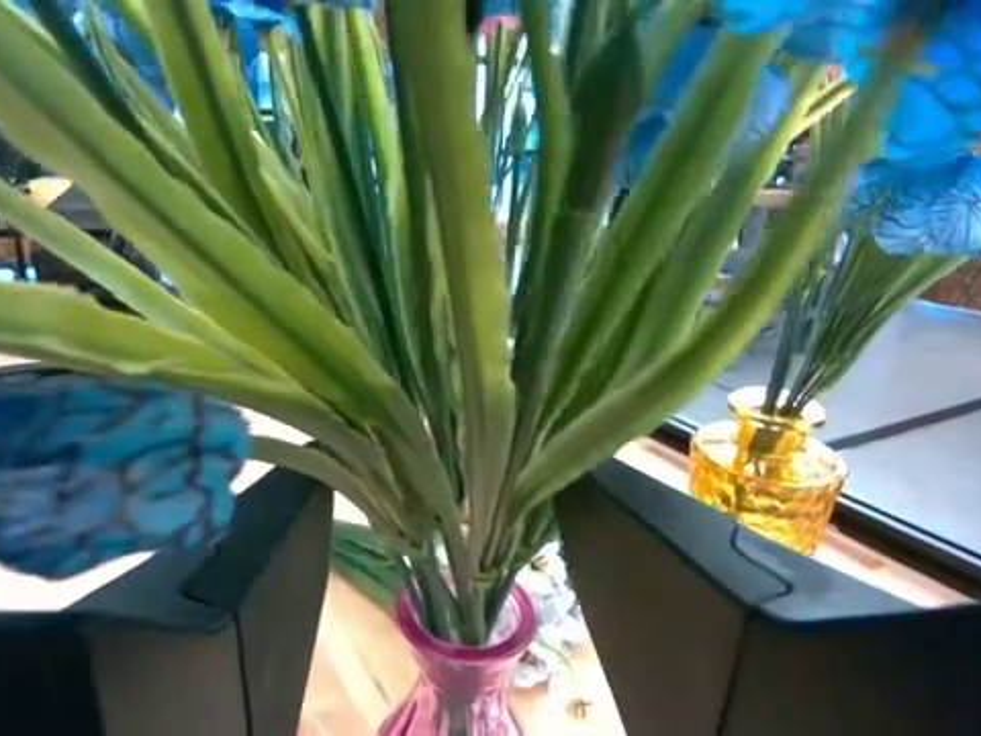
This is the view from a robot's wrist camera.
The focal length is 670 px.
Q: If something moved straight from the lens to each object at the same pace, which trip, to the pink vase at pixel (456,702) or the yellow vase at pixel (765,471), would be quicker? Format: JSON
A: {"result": "the pink vase"}
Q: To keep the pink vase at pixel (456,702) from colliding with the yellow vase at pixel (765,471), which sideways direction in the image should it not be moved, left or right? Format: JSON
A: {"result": "right"}
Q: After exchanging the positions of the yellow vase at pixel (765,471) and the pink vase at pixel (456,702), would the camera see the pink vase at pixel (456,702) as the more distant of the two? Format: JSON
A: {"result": "yes"}
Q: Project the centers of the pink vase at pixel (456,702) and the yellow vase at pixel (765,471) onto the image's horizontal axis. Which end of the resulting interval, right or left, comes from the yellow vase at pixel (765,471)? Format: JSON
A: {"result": "right"}
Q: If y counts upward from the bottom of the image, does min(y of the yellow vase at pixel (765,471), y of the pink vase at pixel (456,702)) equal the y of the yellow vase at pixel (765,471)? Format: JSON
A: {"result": "no"}
